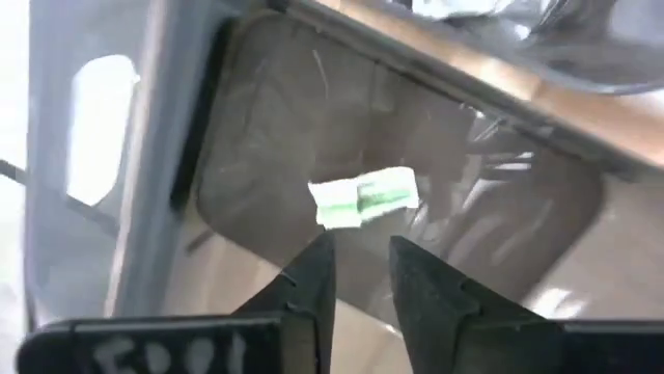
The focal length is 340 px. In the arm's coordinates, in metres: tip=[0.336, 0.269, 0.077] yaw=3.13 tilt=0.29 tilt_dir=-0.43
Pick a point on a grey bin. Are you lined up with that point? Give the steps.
Grey bin: at (259, 135)
Going straight down, the gripper lands at: (384, 209)
Offset right in the image: about -0.063 m
Offset up in the image: about 0.032 m
Image right, in the arm's axes = (cos(yaw), sin(yaw)) = (cos(3.13), sin(3.13)) = (-1.000, 0.012)
Image up, in the arm's axes = (-sin(yaw), cos(yaw)) = (-0.012, -1.000)
Move = offset right * image right + offset up * image up = -0.063 * (-1.000, 0.012) + 0.032 * (-0.012, -1.000) = (0.063, -0.033) m
Target = tip + move = (0.336, 0.269) + (0.063, -0.033) = (0.399, 0.236) m
Length of the move = sqrt(0.063^2 + (-0.033)^2) = 0.071 m
Lined up (within 0.02 m)? 0.071 >= 0.02, so no
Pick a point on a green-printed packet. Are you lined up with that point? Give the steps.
Green-printed packet: at (364, 197)
Going straight down, the gripper lands at: (384, 209)
Offset right in the image: about -0.009 m
Offset up in the image: about 0.006 m
Image right, in the arm's axes = (cos(yaw), sin(yaw)) = (cos(3.13), sin(3.13)) = (-1.000, 0.012)
Image up, in the arm's axes = (-sin(yaw), cos(yaw)) = (-0.012, -1.000)
Move = offset right * image right + offset up * image up = -0.009 * (-1.000, 0.012) + 0.006 * (-0.012, -1.000) = (0.009, -0.006) m
Target = tip + move = (0.336, 0.269) + (0.009, -0.006) = (0.345, 0.263) m
Length of the move = sqrt(0.009^2 + (-0.006)^2) = 0.011 m
Lined up (within 0.02 m)? 0.011 < 0.02, so yes
